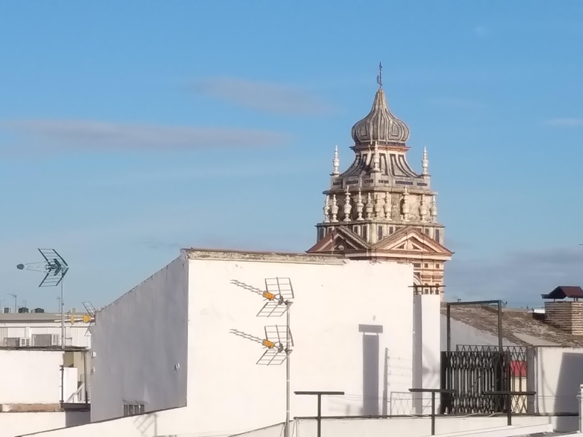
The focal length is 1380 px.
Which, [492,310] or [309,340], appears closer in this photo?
[309,340]

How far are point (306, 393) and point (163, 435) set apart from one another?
487 cm

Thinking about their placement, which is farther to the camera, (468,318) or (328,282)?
(468,318)

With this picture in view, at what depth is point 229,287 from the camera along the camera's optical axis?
115ft

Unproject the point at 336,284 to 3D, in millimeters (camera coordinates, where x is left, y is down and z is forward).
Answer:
(-1181, 1746, 36232)

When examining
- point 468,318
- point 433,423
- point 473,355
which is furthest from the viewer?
point 468,318

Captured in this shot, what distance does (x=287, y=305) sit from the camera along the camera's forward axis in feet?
108

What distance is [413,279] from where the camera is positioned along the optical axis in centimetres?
4029

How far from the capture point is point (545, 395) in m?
42.2

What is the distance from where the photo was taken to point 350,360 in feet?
119

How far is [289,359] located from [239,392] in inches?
61.2

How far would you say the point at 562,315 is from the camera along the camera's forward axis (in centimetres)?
5166

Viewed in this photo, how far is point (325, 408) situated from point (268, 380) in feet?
6.13

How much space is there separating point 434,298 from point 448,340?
1231mm

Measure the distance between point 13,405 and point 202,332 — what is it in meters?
9.92

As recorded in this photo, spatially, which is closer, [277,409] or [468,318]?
[277,409]

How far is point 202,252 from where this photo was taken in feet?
113

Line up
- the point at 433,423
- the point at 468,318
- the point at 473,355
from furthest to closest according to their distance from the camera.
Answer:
the point at 468,318
the point at 473,355
the point at 433,423

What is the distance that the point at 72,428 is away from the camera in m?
32.5

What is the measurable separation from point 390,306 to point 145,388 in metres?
6.90

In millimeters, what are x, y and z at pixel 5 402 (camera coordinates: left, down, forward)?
(8693, 5588, 41855)

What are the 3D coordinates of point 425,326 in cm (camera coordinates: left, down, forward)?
(-374, 300, 3848)

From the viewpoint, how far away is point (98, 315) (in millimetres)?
40322
